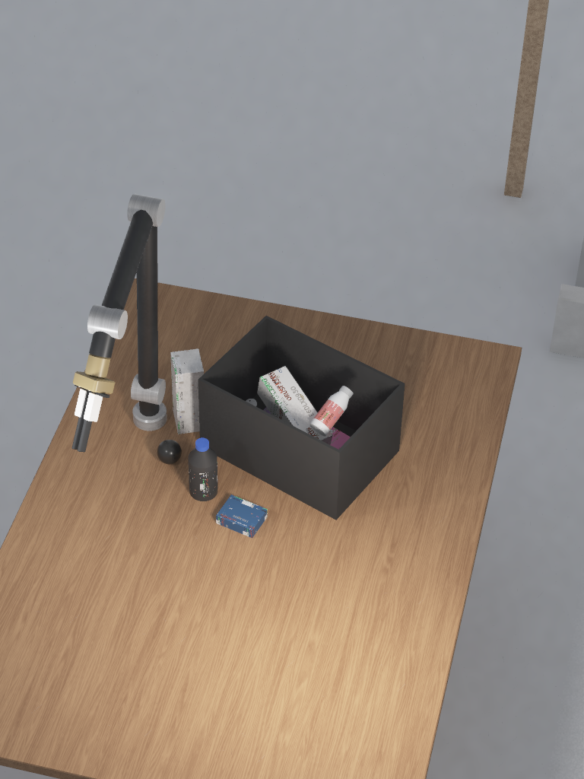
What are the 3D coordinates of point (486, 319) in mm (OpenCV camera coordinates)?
(595, -213, 5377)

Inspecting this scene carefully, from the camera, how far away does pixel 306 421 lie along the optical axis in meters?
3.897

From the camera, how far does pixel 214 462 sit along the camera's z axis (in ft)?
12.707

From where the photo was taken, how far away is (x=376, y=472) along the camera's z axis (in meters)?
3.995

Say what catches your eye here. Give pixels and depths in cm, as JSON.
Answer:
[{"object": "box", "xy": [241, 516], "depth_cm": 387.3}]

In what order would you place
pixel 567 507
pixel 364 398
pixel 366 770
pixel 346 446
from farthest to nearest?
pixel 567 507 → pixel 364 398 → pixel 346 446 → pixel 366 770

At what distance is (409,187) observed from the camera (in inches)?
229.47

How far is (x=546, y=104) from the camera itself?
616.9cm

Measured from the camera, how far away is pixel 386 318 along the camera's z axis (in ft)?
17.634

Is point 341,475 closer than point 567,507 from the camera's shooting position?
Yes

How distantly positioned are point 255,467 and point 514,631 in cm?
97.8

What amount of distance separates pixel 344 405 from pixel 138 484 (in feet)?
1.676

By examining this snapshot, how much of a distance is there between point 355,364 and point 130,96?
8.256 ft

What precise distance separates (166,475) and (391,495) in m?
0.515

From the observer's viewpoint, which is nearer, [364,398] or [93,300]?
[364,398]

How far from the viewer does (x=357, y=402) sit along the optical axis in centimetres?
403.1

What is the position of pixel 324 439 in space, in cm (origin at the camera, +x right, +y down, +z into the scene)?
(7.1, 11.0, 387.9)

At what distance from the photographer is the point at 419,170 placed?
19.333ft
